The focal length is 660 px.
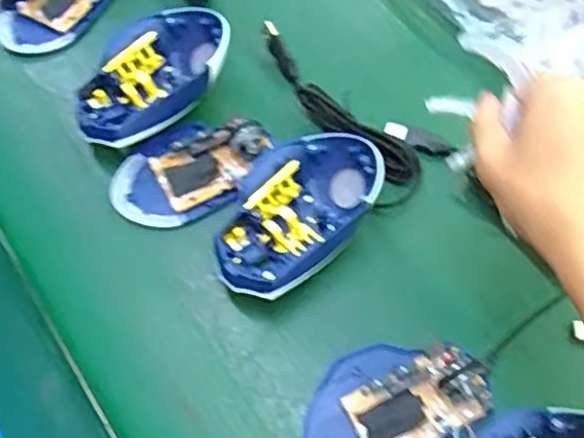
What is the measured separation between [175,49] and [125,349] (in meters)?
0.22

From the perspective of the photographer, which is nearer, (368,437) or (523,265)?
(368,437)

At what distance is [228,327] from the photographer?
0.41 metres

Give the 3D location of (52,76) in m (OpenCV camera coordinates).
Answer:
(-0.179, -0.107, 0.513)

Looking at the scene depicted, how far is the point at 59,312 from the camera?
42.2 cm

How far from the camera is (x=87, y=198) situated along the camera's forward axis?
1.505 feet

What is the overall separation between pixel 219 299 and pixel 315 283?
0.06m

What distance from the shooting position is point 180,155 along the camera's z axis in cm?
45.9

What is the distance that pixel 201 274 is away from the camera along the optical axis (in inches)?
16.67

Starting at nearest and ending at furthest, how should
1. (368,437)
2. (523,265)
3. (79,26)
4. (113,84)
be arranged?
1. (368,437)
2. (523,265)
3. (113,84)
4. (79,26)

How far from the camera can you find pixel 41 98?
0.50 metres

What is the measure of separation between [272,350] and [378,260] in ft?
0.33

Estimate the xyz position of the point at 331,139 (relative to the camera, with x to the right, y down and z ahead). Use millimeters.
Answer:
(26, -51, 429)

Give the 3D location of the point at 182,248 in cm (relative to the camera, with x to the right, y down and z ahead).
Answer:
(-7.1, 1.9, 43.4)

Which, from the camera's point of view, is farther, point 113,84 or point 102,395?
point 113,84

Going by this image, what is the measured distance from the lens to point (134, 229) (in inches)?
17.43

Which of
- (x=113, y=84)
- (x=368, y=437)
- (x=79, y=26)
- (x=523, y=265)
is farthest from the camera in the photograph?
(x=79, y=26)

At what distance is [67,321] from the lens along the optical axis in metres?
0.42

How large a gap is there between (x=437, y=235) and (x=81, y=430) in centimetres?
25.4

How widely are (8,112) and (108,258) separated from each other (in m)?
0.15

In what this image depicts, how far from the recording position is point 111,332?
41.3 cm

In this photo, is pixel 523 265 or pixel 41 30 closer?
pixel 523 265

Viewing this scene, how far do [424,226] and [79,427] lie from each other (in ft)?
0.82
